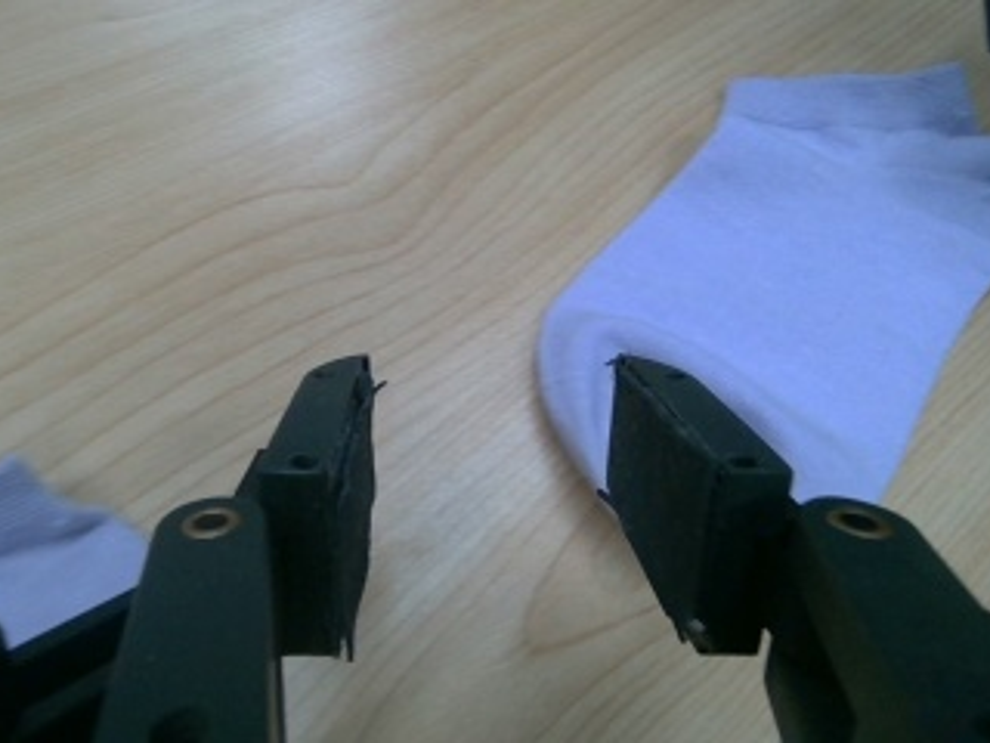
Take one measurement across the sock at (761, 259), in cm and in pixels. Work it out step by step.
Physical size ≈ 8.1 cm
Opposite edges: (662, 193), (934, 376)
Apparent size = √((934 − 662)² + (376 − 193)²) = 328 px
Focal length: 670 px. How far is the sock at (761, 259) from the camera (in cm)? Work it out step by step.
Distance = focal length × physical size / apparent size = 670 × 8.1 / 328 = 16.5 cm
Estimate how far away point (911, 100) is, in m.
0.202
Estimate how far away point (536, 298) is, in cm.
16.9
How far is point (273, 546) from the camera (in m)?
0.074
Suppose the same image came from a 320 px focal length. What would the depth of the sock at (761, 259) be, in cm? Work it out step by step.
Distance = focal length × physical size / apparent size = 320 × 8.1 / 328 = 7.9 cm
